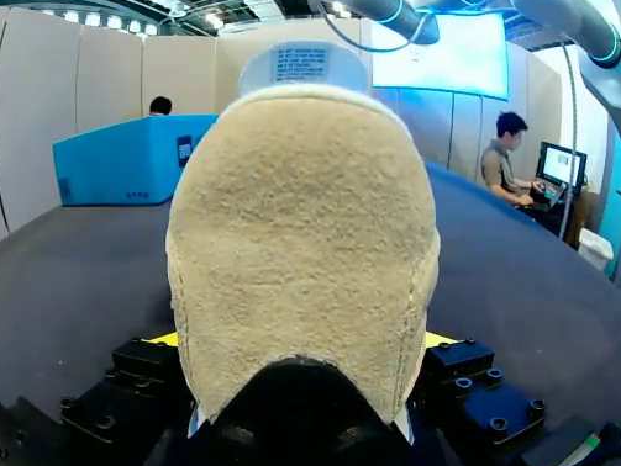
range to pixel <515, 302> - 16 cm
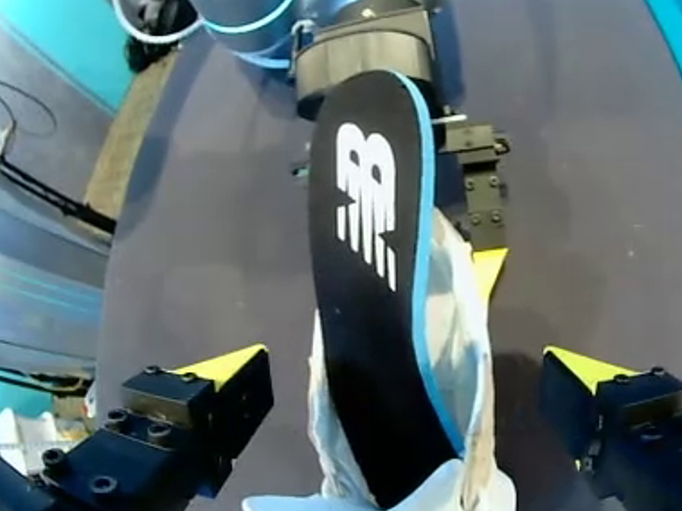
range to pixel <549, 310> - 23 cm
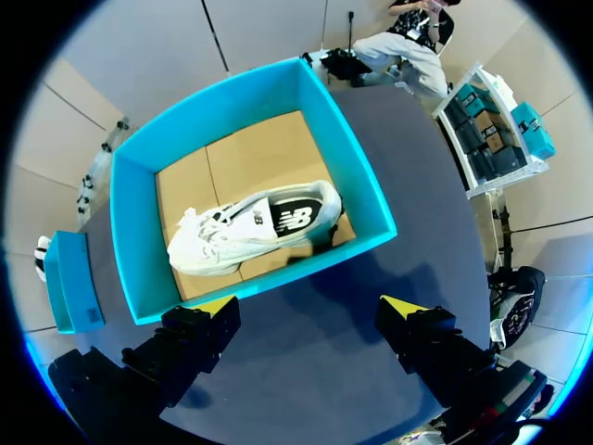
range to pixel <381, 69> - 105 cm
